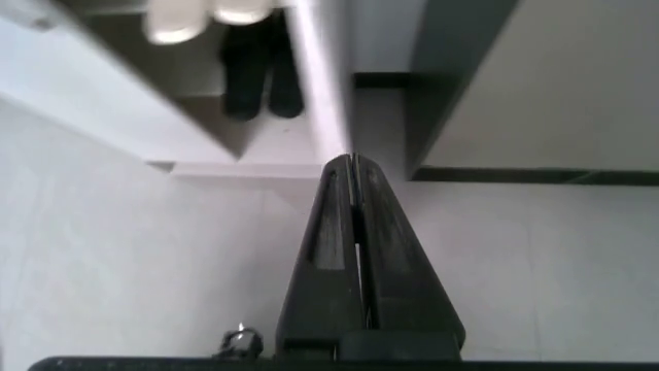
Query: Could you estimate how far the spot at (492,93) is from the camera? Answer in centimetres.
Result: About 44.5 cm
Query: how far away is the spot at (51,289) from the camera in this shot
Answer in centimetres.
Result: About 108.6 cm
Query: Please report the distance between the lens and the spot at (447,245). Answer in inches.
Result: About 38.1 in
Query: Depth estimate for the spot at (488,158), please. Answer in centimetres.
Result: About 71.6 cm
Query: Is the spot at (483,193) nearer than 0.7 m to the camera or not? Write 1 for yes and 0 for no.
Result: 0
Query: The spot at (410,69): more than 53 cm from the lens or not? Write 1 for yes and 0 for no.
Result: 1
